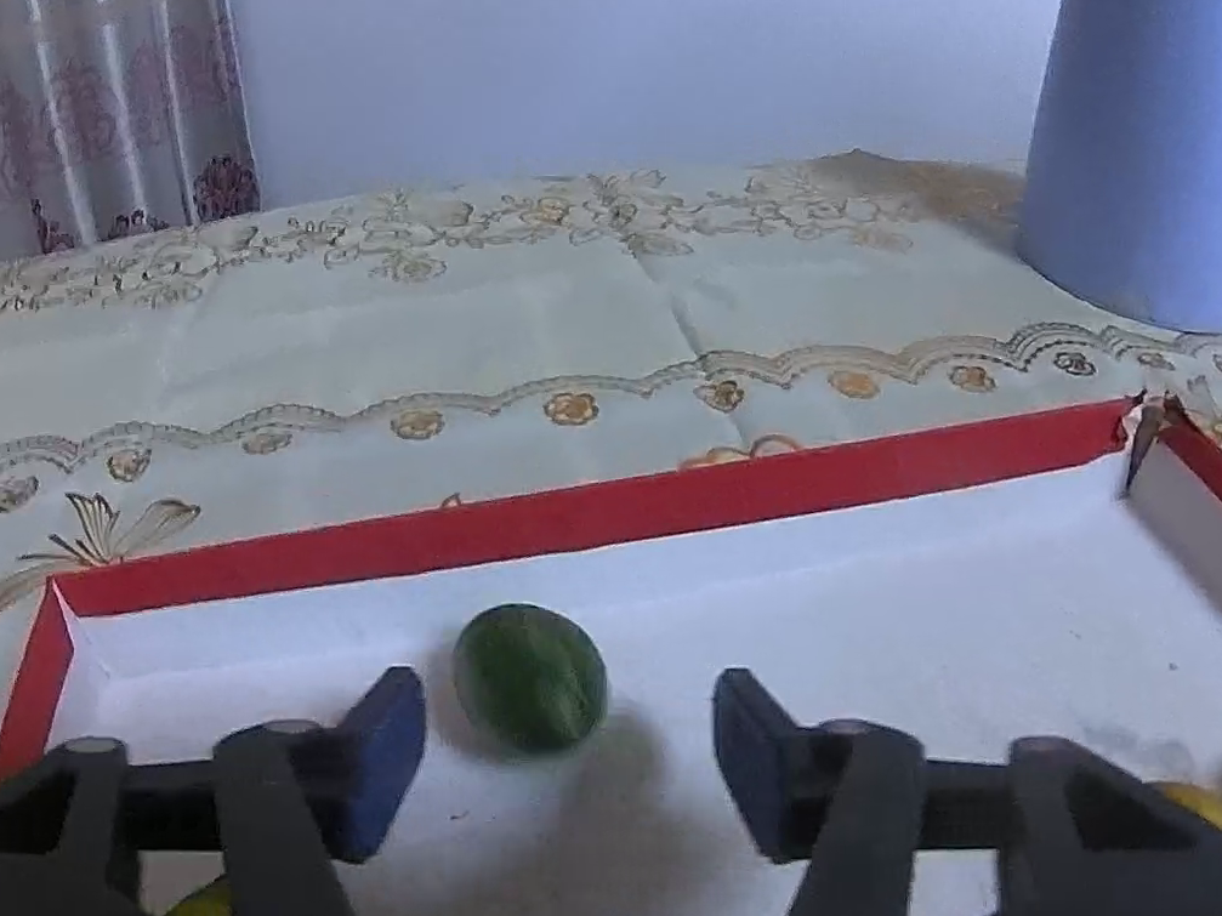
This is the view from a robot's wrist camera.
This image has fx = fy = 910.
**Question:** Sweeping upward from the bottom border of the picture, would the blue kettle be reached before the green fruit at x=527, y=670?
**Answer:** no

**Question:** By the rule that equal-sized things look smaller with distance, which of two equal-sized objects at these positions would seem largest, the green fruit at x=527, y=670 or the blue kettle?
**Answer:** the green fruit

**Question:** A horizontal line sweeps down the photo from the top edge. Which of the green fruit at x=527, y=670 or the blue kettle does it touch first?
**Answer:** the blue kettle

**Question:** If a cloth were dragged sideways across the view toward the left, which would be the final one it met, the blue kettle or the green fruit at x=527, y=670?
**Answer:** the green fruit

**Question:** Moving straight from the camera at a steady speed, which of the green fruit at x=527, y=670 or the blue kettle would be reached sooner?
**Answer:** the green fruit

**Question:** If the robot shifts sideways to the camera's right, does it go away from or toward the blue kettle?
**Answer:** toward

